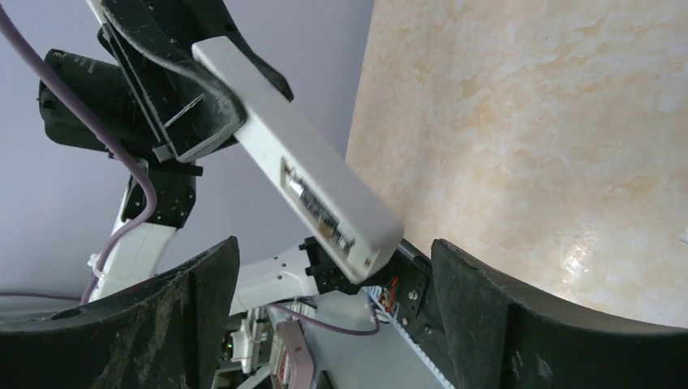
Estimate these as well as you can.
1. Estimate how far from the lens point <513, 352> is. [cm] Roughly is fine. Answer in JSON.
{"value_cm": 8}
2. Point <437, 19> — depth, in cm? Roughly is fine. Answer in JSON.
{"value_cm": 52}
3. What's the distance from my viewpoint to point <217, 166>, in cm? Roughly is fine. Answer in JSON.
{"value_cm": 73}
4. How much farther away does point <28, 23> sit than point <190, 172>, in cm? Roughly is fine. Answer in JSON.
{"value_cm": 22}
5. At what distance from the camera does point <128, 334> appear, in cm? Roughly is fine. Answer in JSON.
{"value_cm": 7}
6. distance from camera to point <526, 198>, in cm? Roughly is fine. Answer in JSON.
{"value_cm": 38}
